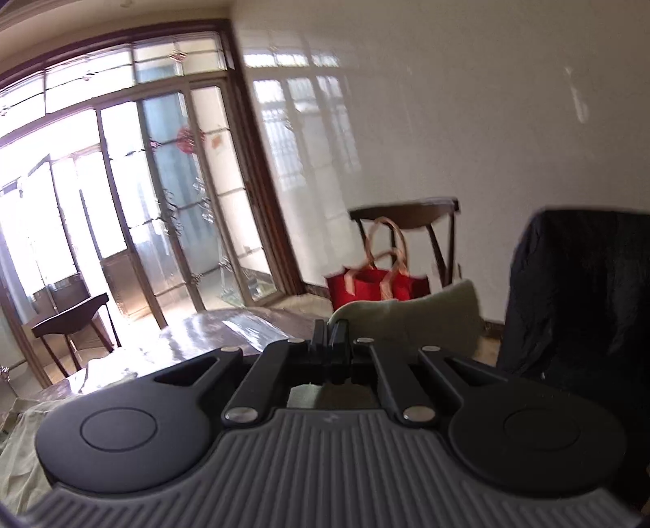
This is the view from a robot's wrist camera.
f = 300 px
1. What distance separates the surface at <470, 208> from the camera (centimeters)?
128.4cm
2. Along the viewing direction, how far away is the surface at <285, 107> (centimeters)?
203.8cm
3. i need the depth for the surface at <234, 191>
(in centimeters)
252.7cm
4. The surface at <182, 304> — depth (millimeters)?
2328mm
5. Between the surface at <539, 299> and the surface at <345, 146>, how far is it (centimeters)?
149.0cm
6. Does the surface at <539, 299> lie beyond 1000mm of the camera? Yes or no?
No
